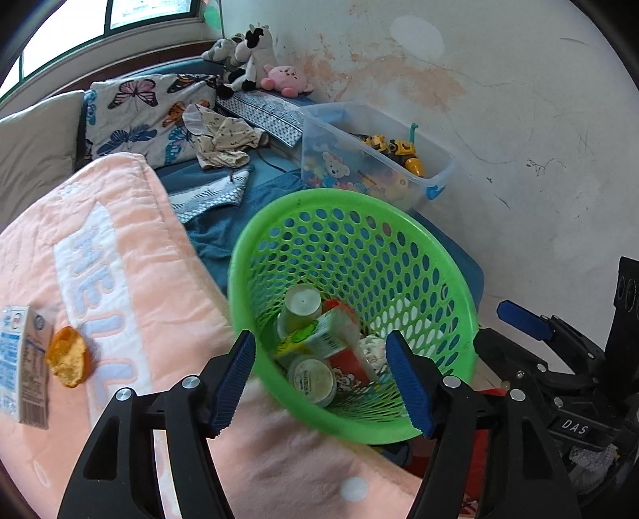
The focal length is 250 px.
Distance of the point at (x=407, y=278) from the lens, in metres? Approximately 0.333 metres
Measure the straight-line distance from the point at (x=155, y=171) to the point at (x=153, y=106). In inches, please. Approximately 11.3 inches
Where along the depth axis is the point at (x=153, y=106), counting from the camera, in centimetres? Approximately 63.0 centimetres
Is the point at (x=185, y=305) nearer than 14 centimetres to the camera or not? No
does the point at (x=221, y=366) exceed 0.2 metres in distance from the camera No
